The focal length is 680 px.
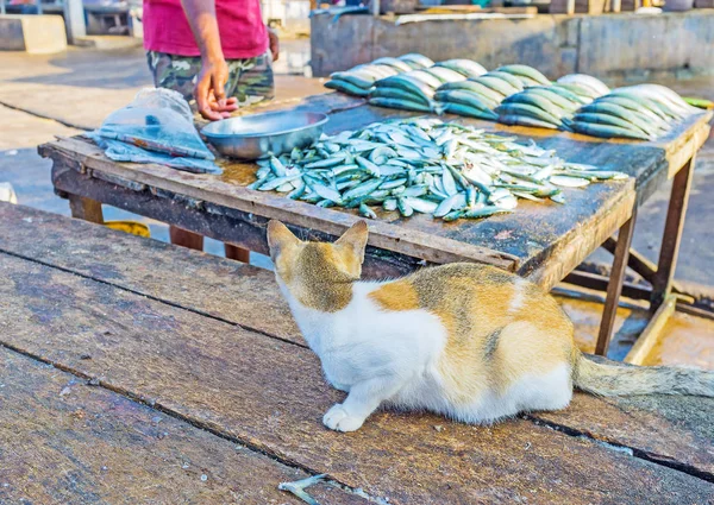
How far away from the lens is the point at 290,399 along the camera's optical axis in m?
1.96

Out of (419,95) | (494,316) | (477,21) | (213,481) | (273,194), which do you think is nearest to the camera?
(213,481)

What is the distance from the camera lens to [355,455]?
1.72 metres

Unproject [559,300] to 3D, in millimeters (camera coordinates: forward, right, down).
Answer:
(6441, 1935, 454)

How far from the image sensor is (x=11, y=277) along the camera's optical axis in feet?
9.03

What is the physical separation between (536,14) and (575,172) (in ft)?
32.9

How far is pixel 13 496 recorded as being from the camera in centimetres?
155

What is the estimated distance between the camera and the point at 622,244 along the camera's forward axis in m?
4.54

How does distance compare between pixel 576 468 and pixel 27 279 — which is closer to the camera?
pixel 576 468

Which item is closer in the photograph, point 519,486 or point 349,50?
point 519,486

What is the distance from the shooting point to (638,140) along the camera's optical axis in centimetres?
443

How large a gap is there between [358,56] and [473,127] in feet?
29.2

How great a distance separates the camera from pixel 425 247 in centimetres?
260

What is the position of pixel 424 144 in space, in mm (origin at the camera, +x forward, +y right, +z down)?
(3783, 377, -607)

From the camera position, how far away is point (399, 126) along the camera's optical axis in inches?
162

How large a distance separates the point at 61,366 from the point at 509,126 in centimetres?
357

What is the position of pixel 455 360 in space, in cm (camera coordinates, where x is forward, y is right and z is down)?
(183, 27, 29)

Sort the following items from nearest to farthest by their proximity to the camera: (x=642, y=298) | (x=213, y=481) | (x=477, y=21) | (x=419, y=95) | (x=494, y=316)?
(x=213, y=481), (x=494, y=316), (x=419, y=95), (x=642, y=298), (x=477, y=21)

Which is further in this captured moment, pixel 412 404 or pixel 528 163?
pixel 528 163

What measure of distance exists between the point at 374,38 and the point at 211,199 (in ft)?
33.6

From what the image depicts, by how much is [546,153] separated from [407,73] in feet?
5.93

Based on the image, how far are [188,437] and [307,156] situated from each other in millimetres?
2185

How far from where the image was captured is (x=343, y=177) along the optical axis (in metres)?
3.38
